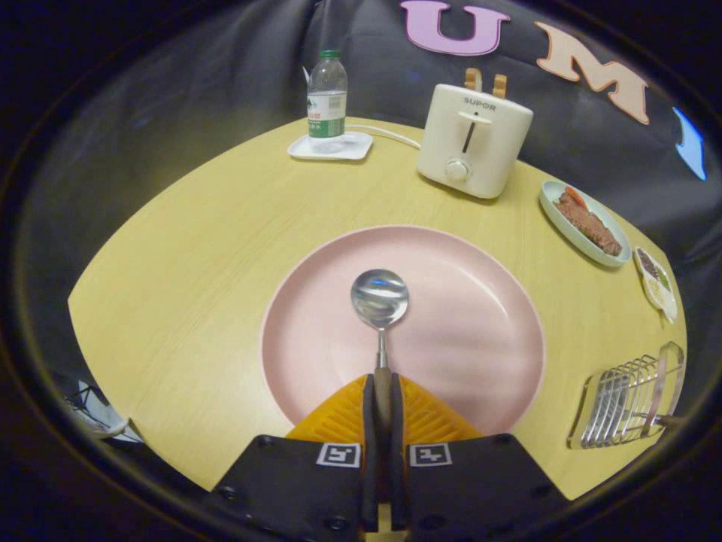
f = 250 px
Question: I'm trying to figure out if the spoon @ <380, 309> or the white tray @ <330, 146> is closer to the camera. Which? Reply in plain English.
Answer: Comparing how far the spoon @ <380, 309> and the white tray @ <330, 146> are from the camera, the nearer is the spoon.

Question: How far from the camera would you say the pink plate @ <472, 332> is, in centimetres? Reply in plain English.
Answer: The depth of the pink plate @ <472, 332> is 18.0 centimetres.

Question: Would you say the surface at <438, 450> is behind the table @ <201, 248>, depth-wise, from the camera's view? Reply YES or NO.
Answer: NO.

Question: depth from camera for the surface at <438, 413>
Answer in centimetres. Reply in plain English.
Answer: The depth of the surface at <438, 413> is 8.9 centimetres.

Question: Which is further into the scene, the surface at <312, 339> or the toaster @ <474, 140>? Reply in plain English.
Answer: Between the toaster @ <474, 140> and the surface at <312, 339>, the one that lies farther from the camera is the toaster @ <474, 140>.

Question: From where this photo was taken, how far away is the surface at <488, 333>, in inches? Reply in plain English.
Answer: From where the picture was taken, the surface at <488, 333> is about 7.0 inches away.

